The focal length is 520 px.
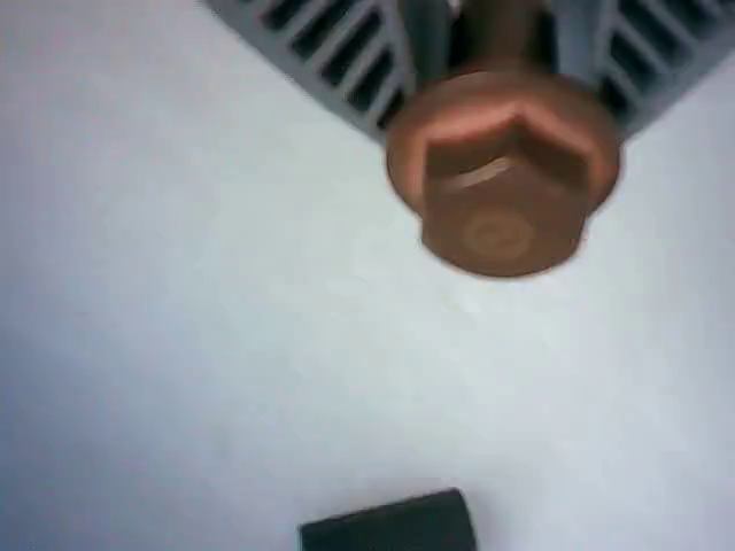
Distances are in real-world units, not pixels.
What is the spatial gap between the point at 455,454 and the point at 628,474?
0.282ft

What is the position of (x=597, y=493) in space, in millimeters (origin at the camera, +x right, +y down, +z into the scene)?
(124, 114, 267)

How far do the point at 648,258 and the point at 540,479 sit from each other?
0.12m

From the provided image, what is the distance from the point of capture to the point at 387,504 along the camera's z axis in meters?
0.28

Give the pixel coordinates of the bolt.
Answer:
(502, 172)

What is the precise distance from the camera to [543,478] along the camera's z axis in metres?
0.27

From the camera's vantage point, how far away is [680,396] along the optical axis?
249 millimetres

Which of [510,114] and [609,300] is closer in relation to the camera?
[510,114]

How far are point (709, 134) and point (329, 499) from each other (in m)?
0.25

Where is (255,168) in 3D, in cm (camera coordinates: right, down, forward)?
(-4.7, -4.8, 24.8)

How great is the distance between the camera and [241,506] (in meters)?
0.29

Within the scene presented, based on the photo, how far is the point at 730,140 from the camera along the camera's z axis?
0.22m

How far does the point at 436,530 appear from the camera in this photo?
26.8 cm

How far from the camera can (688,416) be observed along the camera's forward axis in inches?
9.88

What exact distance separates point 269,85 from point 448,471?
0.693 ft

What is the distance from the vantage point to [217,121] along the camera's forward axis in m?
0.24

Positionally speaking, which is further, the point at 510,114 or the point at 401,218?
the point at 401,218
